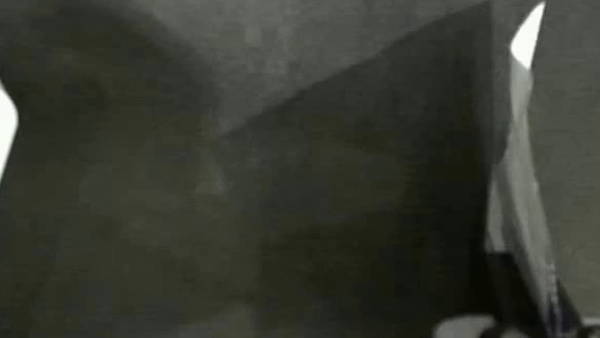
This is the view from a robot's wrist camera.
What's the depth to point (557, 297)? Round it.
14 cm.

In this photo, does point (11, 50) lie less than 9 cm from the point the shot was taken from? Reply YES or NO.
NO.

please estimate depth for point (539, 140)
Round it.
23 cm.

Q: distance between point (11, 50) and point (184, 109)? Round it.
4 cm.

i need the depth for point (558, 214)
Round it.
25 cm.

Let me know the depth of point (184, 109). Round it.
19 cm.

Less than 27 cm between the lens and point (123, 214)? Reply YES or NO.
YES.

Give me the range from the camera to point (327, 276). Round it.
22 cm.

